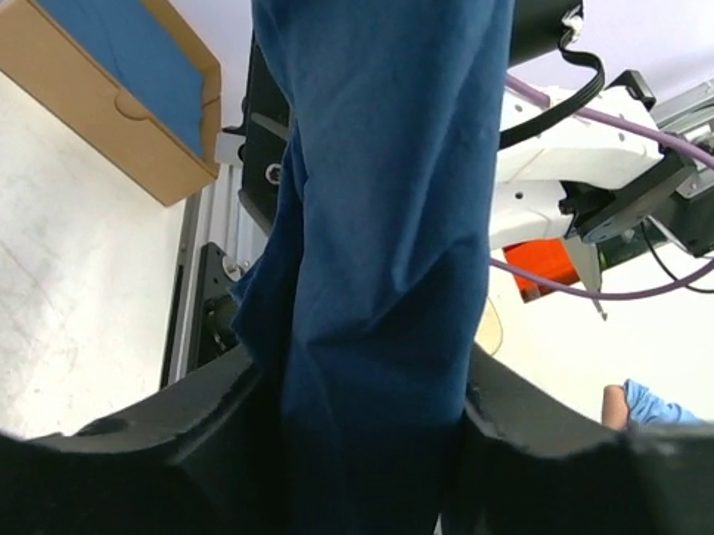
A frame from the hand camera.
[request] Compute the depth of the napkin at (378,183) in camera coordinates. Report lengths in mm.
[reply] 67
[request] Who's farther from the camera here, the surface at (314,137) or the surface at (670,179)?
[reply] surface at (670,179)
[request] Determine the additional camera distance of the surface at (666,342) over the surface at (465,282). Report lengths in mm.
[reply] 2121
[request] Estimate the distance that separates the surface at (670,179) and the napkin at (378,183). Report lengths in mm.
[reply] 418
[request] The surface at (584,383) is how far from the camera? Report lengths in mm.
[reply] 2209
